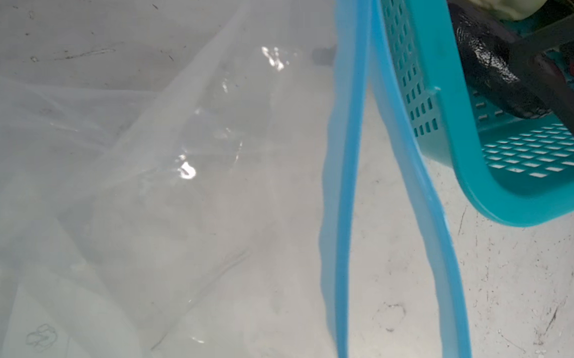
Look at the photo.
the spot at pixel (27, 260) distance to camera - 21.1 cm.
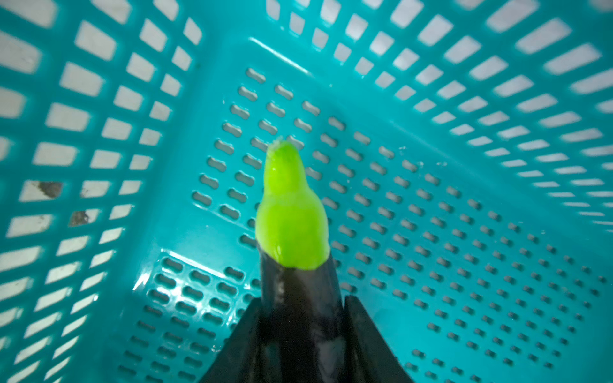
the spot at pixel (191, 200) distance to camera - 10.9 cm.
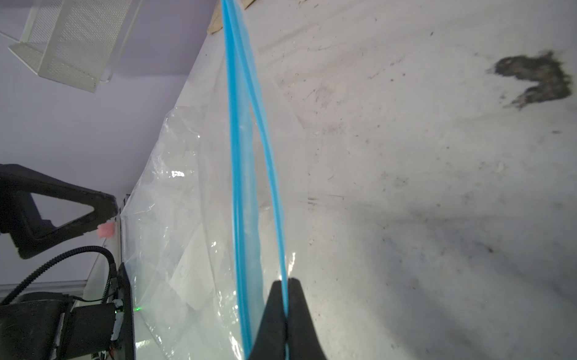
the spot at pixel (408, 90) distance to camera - 13.6 cm.
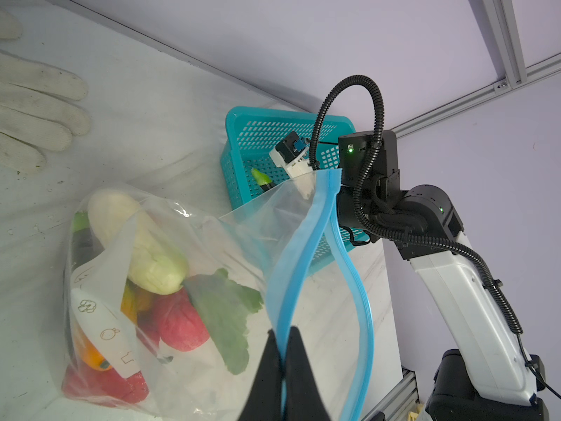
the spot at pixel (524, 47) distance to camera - 48.1 cm.
